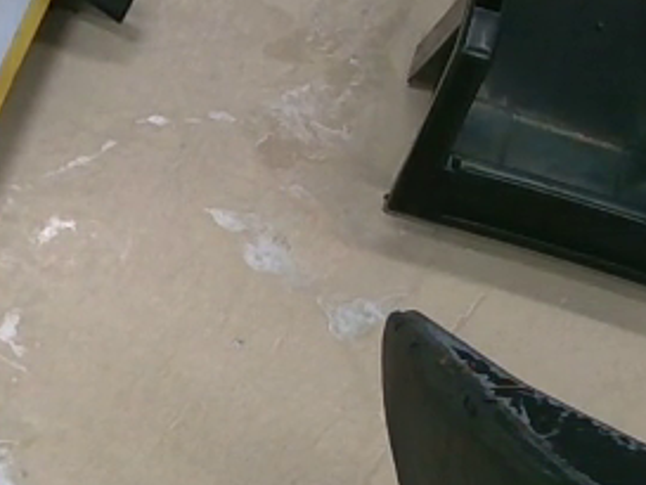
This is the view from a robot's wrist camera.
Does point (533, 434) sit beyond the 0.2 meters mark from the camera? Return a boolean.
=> False
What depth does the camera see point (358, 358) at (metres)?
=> 0.321
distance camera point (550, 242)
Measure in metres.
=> 0.314
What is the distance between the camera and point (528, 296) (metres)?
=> 0.331
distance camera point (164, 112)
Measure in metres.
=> 0.319
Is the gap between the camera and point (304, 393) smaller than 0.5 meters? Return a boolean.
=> True
